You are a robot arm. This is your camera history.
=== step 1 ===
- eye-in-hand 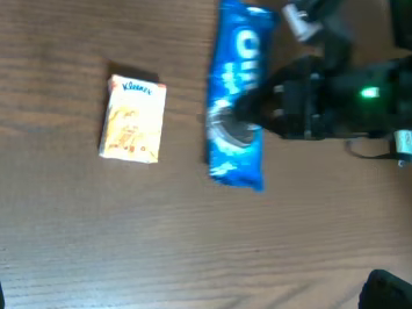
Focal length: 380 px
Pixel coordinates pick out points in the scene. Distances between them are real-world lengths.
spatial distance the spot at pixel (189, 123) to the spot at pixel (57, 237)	168 mm
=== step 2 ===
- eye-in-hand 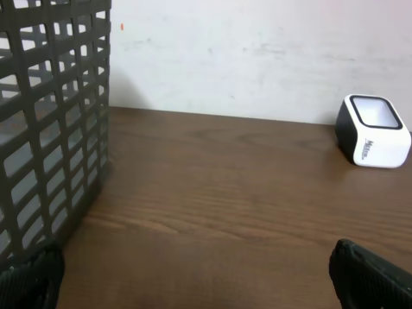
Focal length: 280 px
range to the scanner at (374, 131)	445 mm
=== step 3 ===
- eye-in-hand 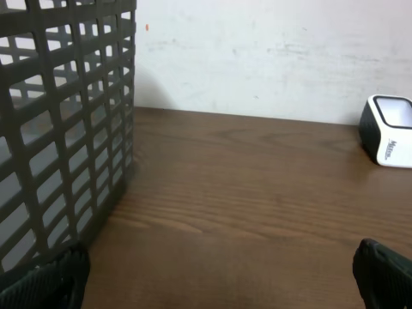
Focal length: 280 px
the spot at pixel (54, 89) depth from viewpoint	185 mm
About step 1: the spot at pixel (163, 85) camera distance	349 mm
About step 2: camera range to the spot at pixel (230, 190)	400 mm
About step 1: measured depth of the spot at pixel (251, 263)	403 mm
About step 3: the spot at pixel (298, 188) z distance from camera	400 mm
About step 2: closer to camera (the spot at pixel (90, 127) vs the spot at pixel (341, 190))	The spot at pixel (90, 127)
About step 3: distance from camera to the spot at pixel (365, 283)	87 mm
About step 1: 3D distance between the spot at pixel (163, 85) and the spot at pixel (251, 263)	206 mm
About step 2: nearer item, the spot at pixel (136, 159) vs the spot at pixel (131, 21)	The spot at pixel (136, 159)
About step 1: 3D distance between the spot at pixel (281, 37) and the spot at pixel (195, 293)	295 mm
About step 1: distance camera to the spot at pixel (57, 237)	329 mm
